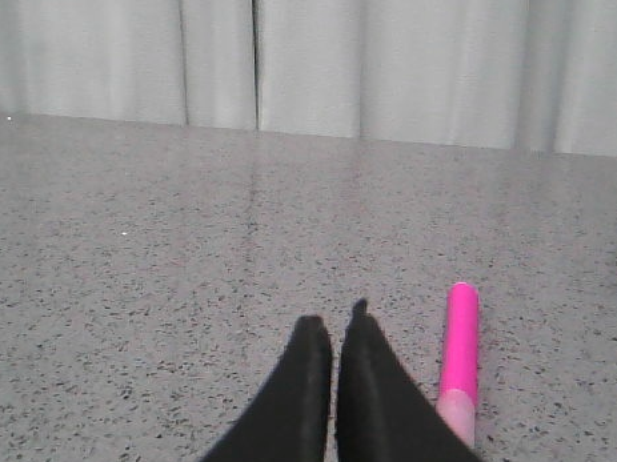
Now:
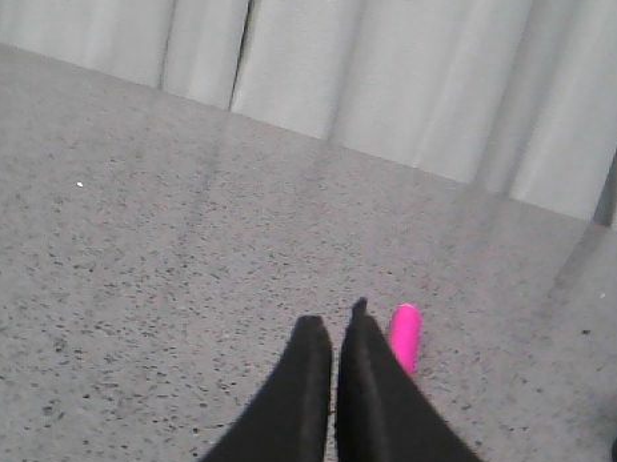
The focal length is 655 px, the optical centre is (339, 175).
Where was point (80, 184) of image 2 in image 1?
[125, 233]
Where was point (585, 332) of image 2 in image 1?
out of view
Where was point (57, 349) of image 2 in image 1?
[125, 397]
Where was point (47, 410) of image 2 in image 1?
[124, 457]
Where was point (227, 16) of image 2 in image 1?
[234, 39]
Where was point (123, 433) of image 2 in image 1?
out of view
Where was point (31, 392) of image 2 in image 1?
[106, 442]
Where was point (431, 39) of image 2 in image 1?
[438, 12]
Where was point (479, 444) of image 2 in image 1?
[558, 405]
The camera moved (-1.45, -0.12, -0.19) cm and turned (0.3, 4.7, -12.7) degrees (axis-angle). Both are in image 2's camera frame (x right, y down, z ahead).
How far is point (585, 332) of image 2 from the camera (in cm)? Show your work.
Same point in image 1: out of view, so can't triangulate
Estimated depth: about 42.9 cm
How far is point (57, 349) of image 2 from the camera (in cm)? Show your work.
Same point in image 1: (125, 397)
Lens distortion: small
Corrected for the turn = (125, 397) rotated by (-0.3, -4.7, 12.7) degrees = (18, 348)
Parallax in x = 18 - 57 = -39 px
Pixels from centre = 18 - 339 = -321 px
Depth = (focal length * move right - pixels from centre * move ahead) / parallax = (655 * (-1.45) - (-321) * (-0.19)) / (-39) = (-949.75 - 60.99) / (-39) = -1010.74 / (-39) = 25.9 cm
